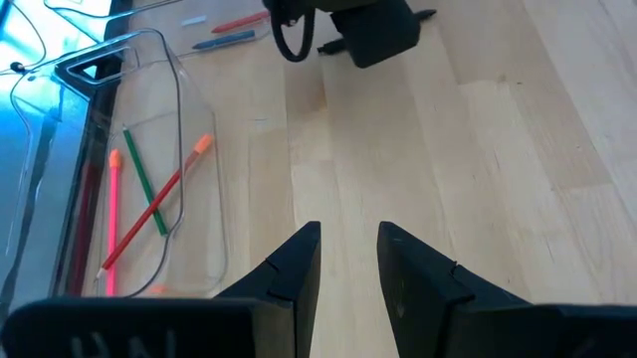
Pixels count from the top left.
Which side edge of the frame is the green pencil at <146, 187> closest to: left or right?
Left
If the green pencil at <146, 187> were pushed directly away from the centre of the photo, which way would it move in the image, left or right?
Left
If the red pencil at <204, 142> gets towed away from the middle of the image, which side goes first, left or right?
Left
